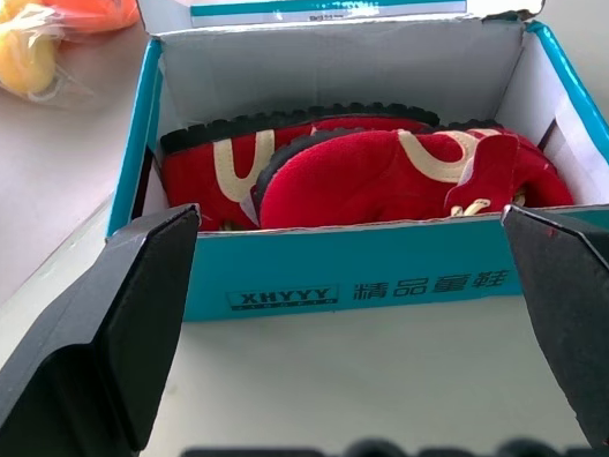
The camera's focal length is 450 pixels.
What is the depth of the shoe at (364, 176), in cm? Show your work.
Physical size ≈ 14.3 cm
Edge pixels: (257, 184), (551, 163)
Apparent size = √((551 − 257)² + (184 − 163)²) = 295 px
Depth = focal length × physical size ÷ apparent size = 450 × 14.3 ÷ 295 = 21.8 cm
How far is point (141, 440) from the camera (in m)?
0.069
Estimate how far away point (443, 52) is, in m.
0.254
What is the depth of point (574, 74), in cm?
21.6
